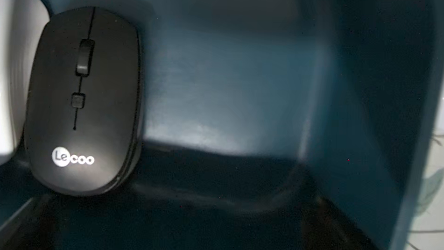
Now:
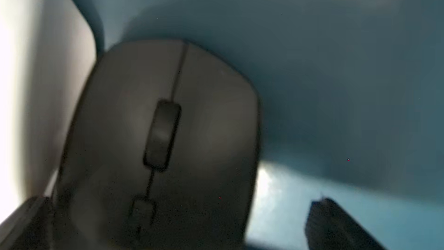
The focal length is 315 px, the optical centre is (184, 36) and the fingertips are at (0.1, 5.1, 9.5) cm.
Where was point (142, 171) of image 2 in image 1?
[75, 79]
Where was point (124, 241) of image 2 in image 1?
[69, 120]
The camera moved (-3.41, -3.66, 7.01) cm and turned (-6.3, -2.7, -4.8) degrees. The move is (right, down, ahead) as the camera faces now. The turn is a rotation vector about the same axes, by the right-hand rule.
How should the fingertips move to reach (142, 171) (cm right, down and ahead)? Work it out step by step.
Same point in image 1: (75, 79)
Lens distortion: small
Corrected for the turn = (75, 79) rotated by (6.3, 2.7, 4.8) degrees = (90, 35)
Parallax in y = 35 - 171 = -136 px
Pixels from centre = 35 - 36 = -1 px
Depth = (focal length * move down - pixels from centre * move ahead) / parallax = (315 * (-3.66) - (-1) * 7.01) / (-136) = (-1152.9 - (-7.01)) / (-136) = -1145.89 / (-136) = 8.4 cm
Right of the camera ≈ -1.1 cm
Down from the camera ≈ 3.4 cm
Offset = (right, down, depth) - fingertips = (-1.1, 3.4, 8.4) - (0.1, 5.1, 9.5) = (-1.2, -1.7, -1.1) cm
Between the fingers? no
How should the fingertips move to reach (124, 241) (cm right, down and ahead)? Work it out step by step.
Same point in image 1: (69, 120)
Lens distortion: small
Corrected for the turn = (69, 120) rotated by (6.3, 2.7, 4.8) degrees = (83, 74)
Parallax in y = 74 - 241 = -167 px
Pixels from centre = 74 - 36 = 38 px
Depth = (focal length * move down - pixels from centre * move ahead) / parallax = (315 * (-3.66) - 38 * 7.01) / (-167) = (-1152.9 - 266.38) / (-167) = -1419.28 / (-167) = 8.5 cm
Right of the camera ≈ -1.6 cm
Down from the camera ≈ 5.2 cm
Offset = (right, down, depth) - fingertips = (-1.6, 5.2, 8.5) - (0.1, 5.1, 9.5) = (-1.7, 0.1, -1.0) cm
Between the fingers? yes
